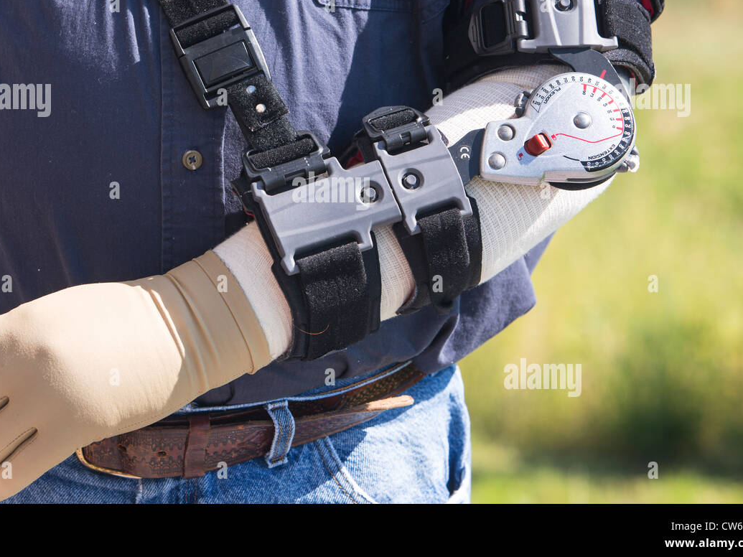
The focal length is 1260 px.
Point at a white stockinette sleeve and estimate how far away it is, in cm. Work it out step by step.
Position in the image: (494, 203)
Endpoints: (253, 309), (564, 71)
Apparent span = √((564 − 253)² + (309 − 71)²) = 392 px
Actual span ≈ 25.4 cm
Depth = focal length × actual span / apparent span = 1260 × 25.4 / 392 = 81.6 cm
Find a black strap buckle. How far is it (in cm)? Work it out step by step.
Position in the image: (220, 56)
Endpoints: (188, 81), (252, 31)
Apparent span = √((252 − 188)² + (81 − 31)²) = 81 px
Actual span ≈ 5.2 cm
Depth = focal length × actual span / apparent span = 1260 × 5.2 / 81 = 80.9 cm
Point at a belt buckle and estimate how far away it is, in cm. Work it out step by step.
Position in the image: (100, 469)
Endpoints: (75, 455), (141, 479)
Apparent span = √((141 − 75)² + (479 − 455)²) = 70 px
Actual span ≈ 4.9 cm
Depth = focal length × actual span / apparent span = 1260 × 4.9 / 70 = 88.2 cm
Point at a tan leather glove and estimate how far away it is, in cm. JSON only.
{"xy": [85, 369], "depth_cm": 76.3}
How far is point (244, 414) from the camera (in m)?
0.880
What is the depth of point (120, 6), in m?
0.819
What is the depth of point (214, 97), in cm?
80.6
